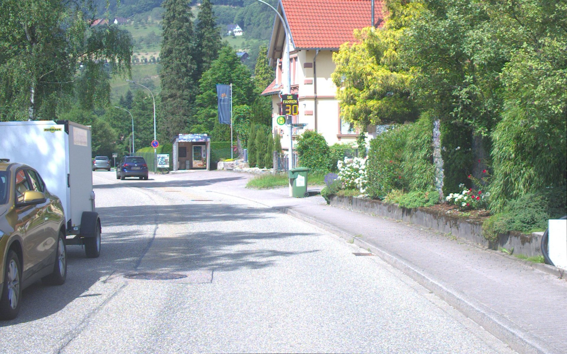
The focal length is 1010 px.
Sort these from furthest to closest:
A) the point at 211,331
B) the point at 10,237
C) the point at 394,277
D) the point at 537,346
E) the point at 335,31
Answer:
the point at 335,31
the point at 394,277
the point at 10,237
the point at 211,331
the point at 537,346

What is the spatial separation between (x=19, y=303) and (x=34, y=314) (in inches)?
12.8

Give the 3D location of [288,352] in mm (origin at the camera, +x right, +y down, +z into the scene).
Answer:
(59, 1419, 8063)

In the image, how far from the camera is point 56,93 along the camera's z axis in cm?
5193

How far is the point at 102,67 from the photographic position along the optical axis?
5112cm

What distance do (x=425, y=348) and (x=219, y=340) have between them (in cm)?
171

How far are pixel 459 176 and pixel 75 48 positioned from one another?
36224 mm

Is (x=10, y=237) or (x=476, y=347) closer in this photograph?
(x=476, y=347)

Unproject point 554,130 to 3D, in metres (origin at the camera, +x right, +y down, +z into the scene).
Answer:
(3.41, -0.53, 12.65)

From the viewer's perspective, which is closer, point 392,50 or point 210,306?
point 210,306

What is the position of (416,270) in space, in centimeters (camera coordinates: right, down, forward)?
(177, 127, 1321)

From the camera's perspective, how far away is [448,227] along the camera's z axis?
18.0 m

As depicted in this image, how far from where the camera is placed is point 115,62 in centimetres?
5187

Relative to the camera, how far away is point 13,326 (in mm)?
9294

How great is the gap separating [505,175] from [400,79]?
36.3ft

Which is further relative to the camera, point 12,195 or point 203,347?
point 12,195

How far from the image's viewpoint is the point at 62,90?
170ft

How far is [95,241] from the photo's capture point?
15841 mm

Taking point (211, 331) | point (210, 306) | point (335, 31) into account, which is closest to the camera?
point (211, 331)

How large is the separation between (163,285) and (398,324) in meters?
3.83

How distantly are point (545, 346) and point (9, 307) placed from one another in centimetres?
504

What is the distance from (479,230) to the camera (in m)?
15.8

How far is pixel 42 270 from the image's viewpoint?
1052 cm
